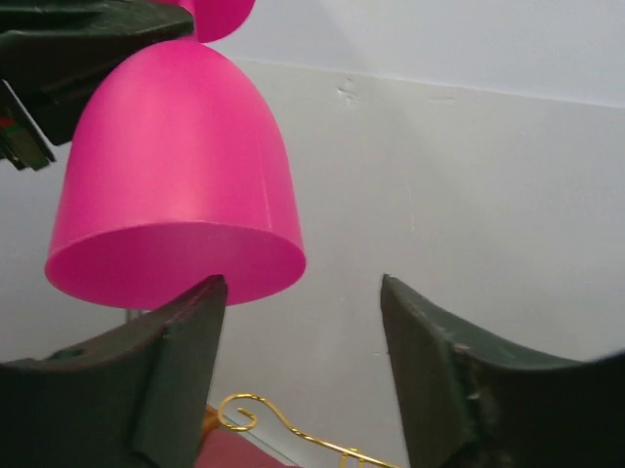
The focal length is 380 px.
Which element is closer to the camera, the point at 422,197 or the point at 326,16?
the point at 422,197

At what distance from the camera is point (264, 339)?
61.9 cm

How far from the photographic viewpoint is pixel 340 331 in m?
0.544

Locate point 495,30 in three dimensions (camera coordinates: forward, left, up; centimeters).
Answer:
(40.0, -19.9, 21.9)

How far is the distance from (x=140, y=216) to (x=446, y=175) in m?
0.401

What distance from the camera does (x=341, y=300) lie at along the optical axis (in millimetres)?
536

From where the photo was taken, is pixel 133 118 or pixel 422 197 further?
pixel 422 197

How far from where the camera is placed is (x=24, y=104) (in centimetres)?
15.0

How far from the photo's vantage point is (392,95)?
46.3cm

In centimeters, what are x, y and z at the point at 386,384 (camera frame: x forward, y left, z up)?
(51.7, -10.7, -19.8)

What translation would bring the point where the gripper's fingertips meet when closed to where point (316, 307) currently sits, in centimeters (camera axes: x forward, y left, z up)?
(40.9, -1.6, -8.3)

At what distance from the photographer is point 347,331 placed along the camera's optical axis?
538 mm

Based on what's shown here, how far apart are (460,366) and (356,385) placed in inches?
19.85

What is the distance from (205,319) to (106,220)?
4.2 cm

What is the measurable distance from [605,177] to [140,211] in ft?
1.402

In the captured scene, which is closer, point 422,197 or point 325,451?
point 422,197

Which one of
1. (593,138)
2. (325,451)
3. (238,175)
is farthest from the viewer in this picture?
(325,451)

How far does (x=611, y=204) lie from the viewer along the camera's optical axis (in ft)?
1.203

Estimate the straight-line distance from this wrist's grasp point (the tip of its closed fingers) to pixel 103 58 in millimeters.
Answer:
122

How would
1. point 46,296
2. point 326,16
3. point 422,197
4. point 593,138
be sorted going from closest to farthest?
1. point 593,138
2. point 422,197
3. point 326,16
4. point 46,296

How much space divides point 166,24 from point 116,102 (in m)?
0.061

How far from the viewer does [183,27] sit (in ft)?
0.566

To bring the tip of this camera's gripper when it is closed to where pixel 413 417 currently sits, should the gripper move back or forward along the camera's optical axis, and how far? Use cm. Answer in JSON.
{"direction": "back", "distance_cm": 4.4}

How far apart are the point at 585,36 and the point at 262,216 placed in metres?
0.413

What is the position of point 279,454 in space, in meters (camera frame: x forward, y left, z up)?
(0.622, 0.045, -0.354)

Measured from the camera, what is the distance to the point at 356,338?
1.743ft

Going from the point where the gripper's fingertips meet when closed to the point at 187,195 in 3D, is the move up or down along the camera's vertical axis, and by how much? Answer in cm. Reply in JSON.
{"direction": "up", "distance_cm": 3.0}
